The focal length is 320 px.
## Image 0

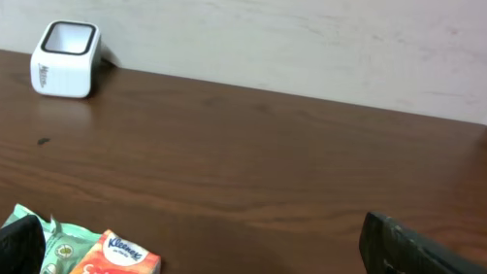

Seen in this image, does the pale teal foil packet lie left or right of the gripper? left
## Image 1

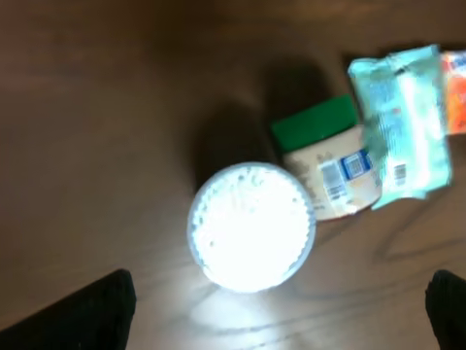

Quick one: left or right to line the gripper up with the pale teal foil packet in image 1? right
